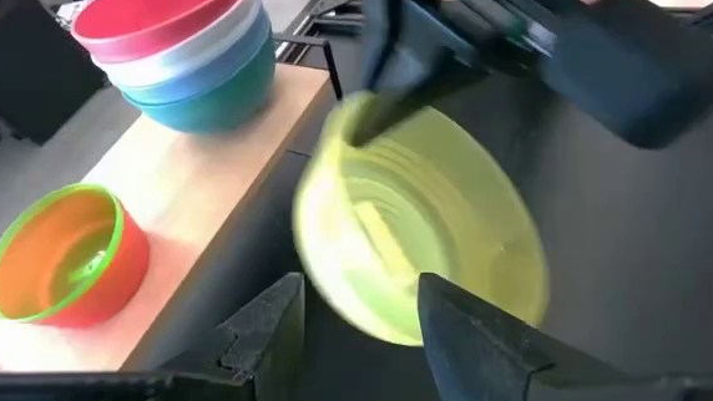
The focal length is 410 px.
[request] how far left-right is the small orange-red bowl seen at [65, 270] relative to the hand
[reply] 23.0 cm left
[request] Determine the left-right offset of the white bowl seen at [170, 64] from the fingertips.
[reply] 12.6 cm left
[request] Is the tool tip left of the red bowl seen at [142, 10]? Write 1 for yes and 0 for no.
[reply] 0
